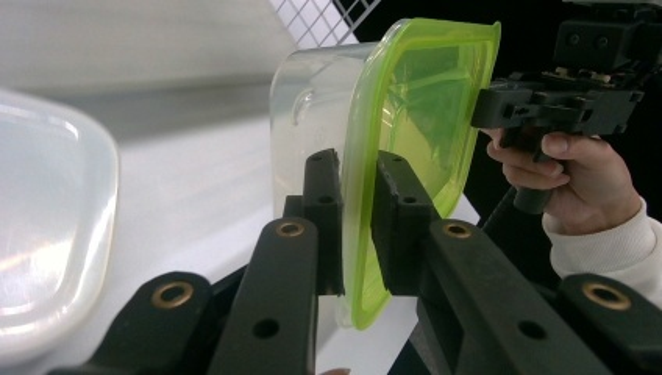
Operator: Which would the camera see as farther away: the surface at (158, 24) or the surface at (512, 302)?
Robot: the surface at (158, 24)
Operator: Work out whether the surface at (195, 291) or the surface at (139, 169) is the more distant one.
Robot: the surface at (139, 169)
Operator: Camera distance of the surface at (111, 19)? No need to be exact.
Robot: 27 cm
